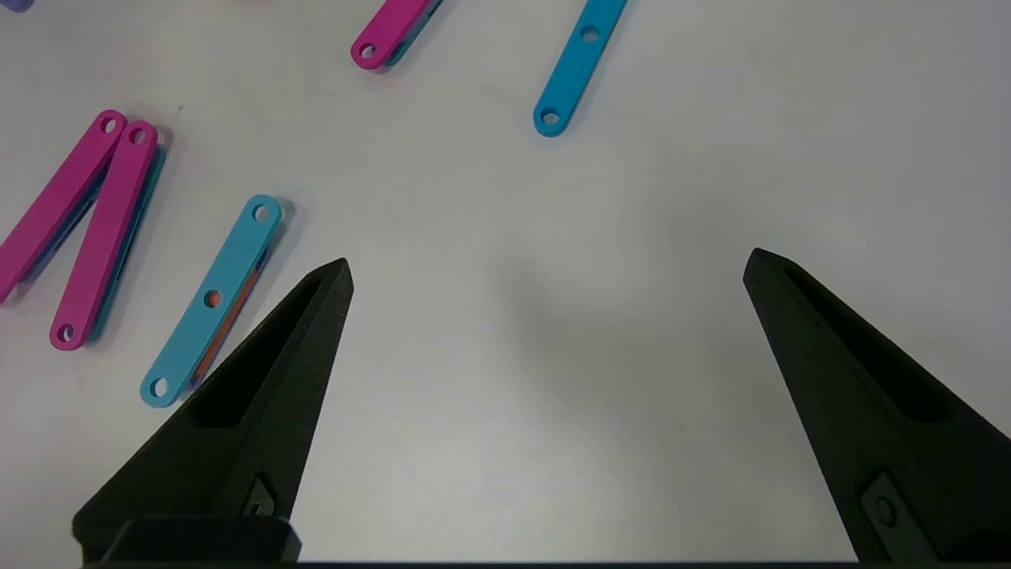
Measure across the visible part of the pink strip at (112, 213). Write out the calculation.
Physical size ≈ 12.8 cm
Edge pixels: (64, 349), (145, 122)
Apparent size = sqrt((145 - 64)^2 + (349 - 122)^2) = 241 px
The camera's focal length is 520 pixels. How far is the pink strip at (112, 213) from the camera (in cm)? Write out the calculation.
Depth = focal length * physical size / apparent size = 520 * 12.8 / 241 = 27.6 cm
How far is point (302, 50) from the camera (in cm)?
29.2
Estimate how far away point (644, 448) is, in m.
0.231
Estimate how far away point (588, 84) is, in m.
0.267
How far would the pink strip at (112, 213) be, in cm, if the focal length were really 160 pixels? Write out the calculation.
Depth = focal length * physical size / apparent size = 160 * 12.8 / 241 = 8.5 cm
